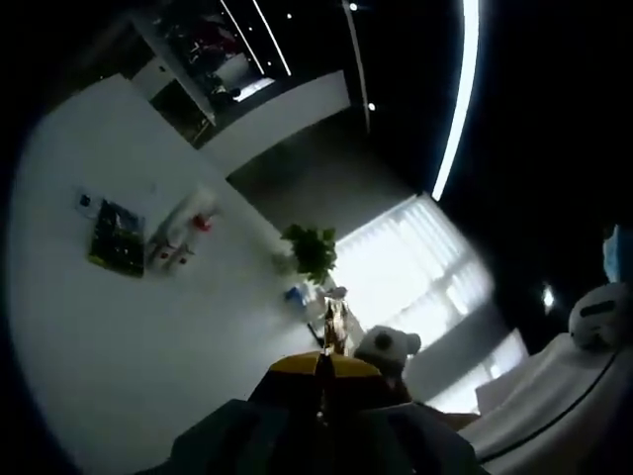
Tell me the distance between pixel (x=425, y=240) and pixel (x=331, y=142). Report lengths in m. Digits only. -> 2.19
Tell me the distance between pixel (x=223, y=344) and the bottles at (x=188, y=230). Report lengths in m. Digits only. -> 0.25
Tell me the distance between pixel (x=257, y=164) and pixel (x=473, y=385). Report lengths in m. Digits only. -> 4.71
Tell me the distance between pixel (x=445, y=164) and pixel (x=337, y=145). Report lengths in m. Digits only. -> 1.95
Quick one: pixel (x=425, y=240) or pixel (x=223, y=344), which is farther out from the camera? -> pixel (x=425, y=240)
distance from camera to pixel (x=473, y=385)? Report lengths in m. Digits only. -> 1.80
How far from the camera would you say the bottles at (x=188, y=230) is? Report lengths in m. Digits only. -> 0.34
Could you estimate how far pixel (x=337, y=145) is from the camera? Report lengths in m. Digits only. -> 3.11
